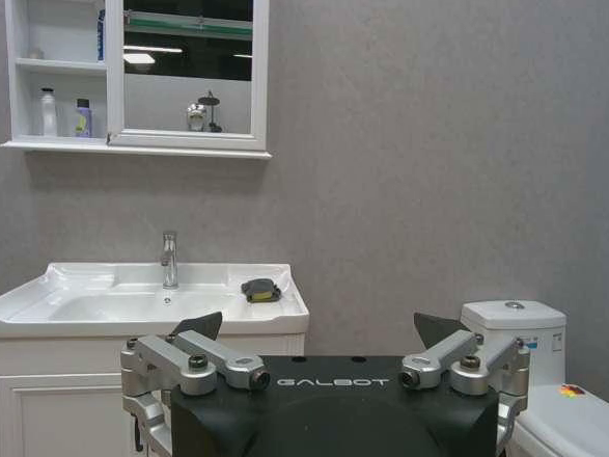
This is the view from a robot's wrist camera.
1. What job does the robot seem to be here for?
It seems to be getting ready to tidy or clean a bathroom, though it isn't holding anything yet.
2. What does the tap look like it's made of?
Shiny, chrome-like metal.
3. What is the direct line distance between the spot @ [260, 290] and the spot at [274, 140]?
approx 0.49 m
4. What's the distance to the spot at [561, 445] from the camera position?
Roughly 1.06 m.
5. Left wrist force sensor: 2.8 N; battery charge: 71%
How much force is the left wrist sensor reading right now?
2.8 N
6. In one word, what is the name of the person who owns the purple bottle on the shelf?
Unknown; the photo can't tell me that.
7. Is the spot at [461, 152] set back farther from the camera than the spot @ [260, 290]? (yes/no)
yes
